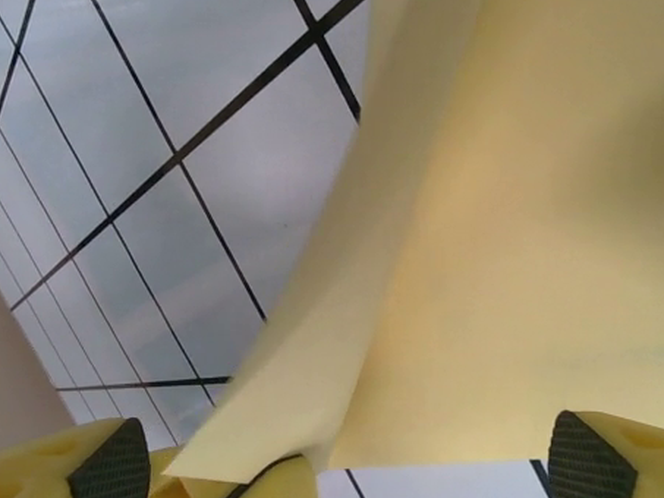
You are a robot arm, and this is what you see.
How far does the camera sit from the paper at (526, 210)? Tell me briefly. The estimated depth of the paper at (526, 210) from the camera is 129 millimeters.
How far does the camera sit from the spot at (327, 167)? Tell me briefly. The estimated depth of the spot at (327, 167) from the camera is 170 millimeters.
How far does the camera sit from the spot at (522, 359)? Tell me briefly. The estimated depth of the spot at (522, 359) from the camera is 149 millimeters.
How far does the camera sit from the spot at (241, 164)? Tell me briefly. The estimated depth of the spot at (241, 164) from the camera is 200 millimeters.
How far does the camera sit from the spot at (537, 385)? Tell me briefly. The estimated depth of the spot at (537, 385) from the camera is 150 millimeters.
